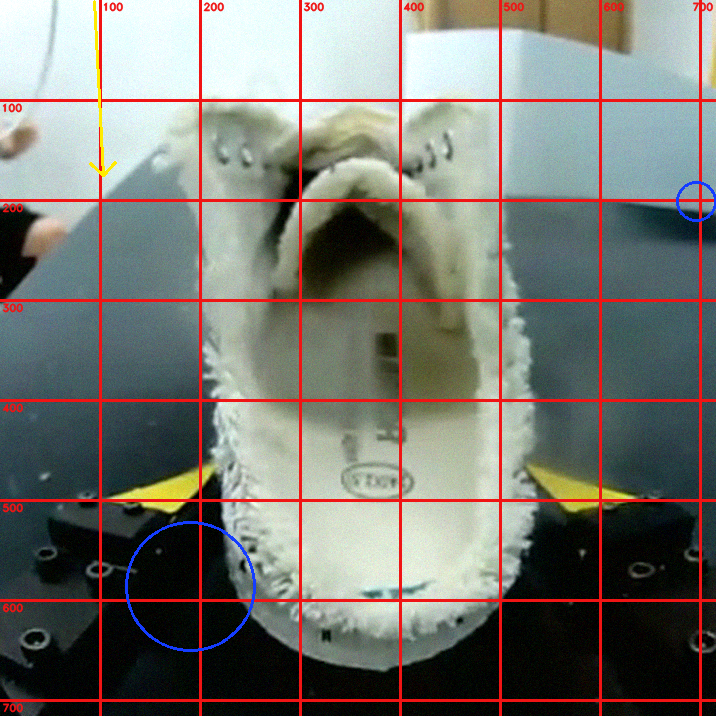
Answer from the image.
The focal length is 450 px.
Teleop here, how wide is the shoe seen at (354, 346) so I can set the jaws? 7.3 cm
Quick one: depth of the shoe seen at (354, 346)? 13.6 cm
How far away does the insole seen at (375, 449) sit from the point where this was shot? 11.1 cm
